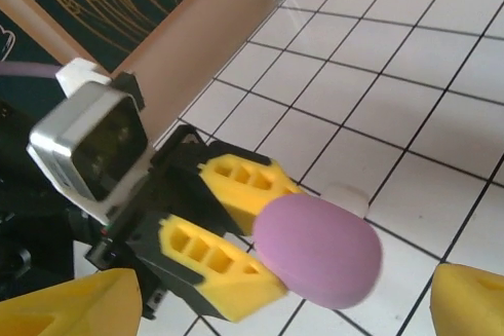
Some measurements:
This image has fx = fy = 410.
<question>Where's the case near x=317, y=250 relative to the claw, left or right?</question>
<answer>right</answer>
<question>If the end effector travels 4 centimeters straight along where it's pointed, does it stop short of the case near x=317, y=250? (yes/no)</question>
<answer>Yes</answer>
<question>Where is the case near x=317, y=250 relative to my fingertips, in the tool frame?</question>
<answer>1.5 centimeters right / 4.4 centimeters down / 6.2 centimeters forward</answer>
